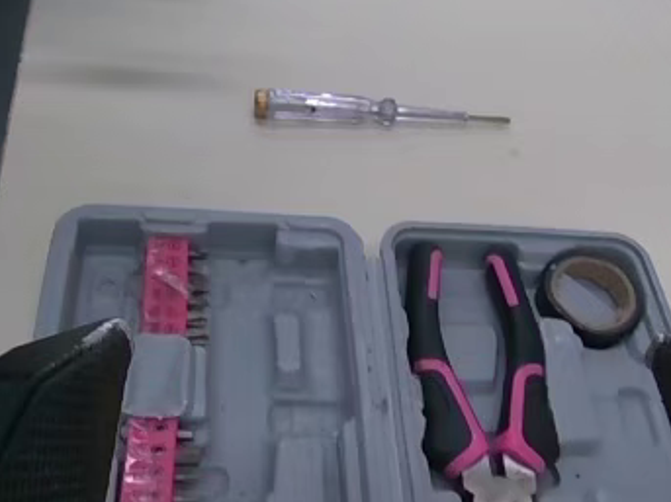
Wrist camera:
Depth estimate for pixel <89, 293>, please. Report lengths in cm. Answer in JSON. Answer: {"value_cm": 29.2}
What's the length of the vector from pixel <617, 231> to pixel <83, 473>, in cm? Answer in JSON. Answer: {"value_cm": 32.9}
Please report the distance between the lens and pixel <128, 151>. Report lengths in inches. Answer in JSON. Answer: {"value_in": 13.8}
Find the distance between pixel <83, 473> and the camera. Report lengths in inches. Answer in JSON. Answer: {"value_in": 3.2}
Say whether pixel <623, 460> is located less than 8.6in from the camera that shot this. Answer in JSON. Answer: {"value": false}
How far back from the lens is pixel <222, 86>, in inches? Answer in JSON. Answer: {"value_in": 15.3}
